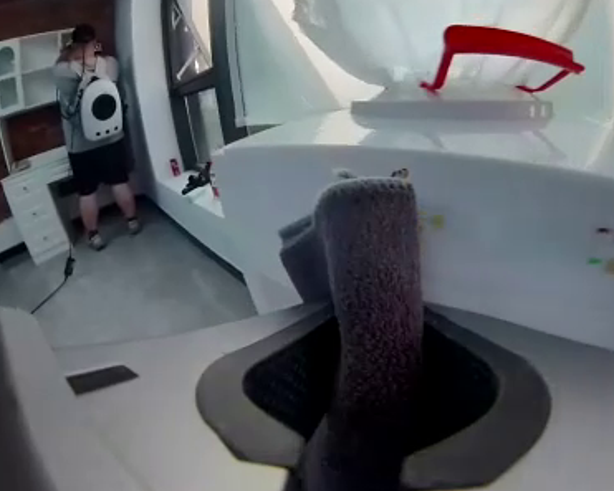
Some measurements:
* **point (307, 169) vs the dispenser seen at (555, 247) farther:** Point (307, 169)
* **viewer distance to the cloth seen at (368, 278):** 3 inches
* **closer one (point (249, 71), point (546, 278)):** Point (546, 278)
* **point (325, 83) z distance from camera:** 33 inches
* **depth to point (222, 291):** 54 inches
* **d(the cloth seen at (368, 278), the dispenser seen at (555, 247)):** 3 inches
* **camera range to point (581, 90):** 11 inches
